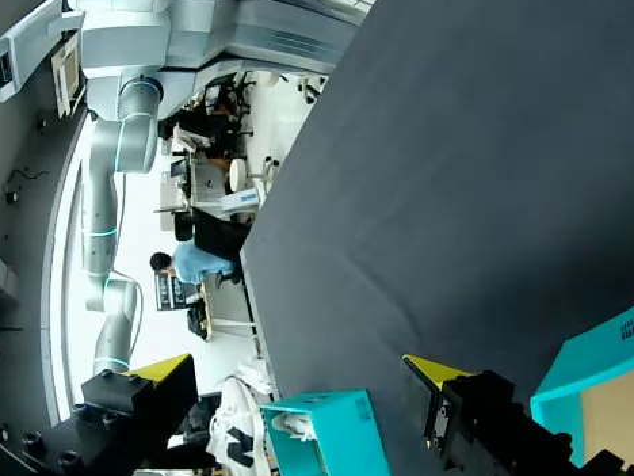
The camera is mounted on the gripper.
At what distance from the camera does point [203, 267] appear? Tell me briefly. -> The camera's distance to point [203, 267] comes out to 8.0 feet.
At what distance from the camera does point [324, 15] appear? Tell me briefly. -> The camera's distance to point [324, 15] comes out to 2.4 feet.
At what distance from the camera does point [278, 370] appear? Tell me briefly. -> The camera's distance to point [278, 370] comes out to 3.2 feet.
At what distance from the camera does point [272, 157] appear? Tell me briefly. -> The camera's distance to point [272, 157] comes out to 9.4 feet.
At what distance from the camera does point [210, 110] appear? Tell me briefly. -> The camera's distance to point [210, 110] comes out to 11.1 feet.
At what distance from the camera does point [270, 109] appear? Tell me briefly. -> The camera's distance to point [270, 109] comes out to 9.6 feet.
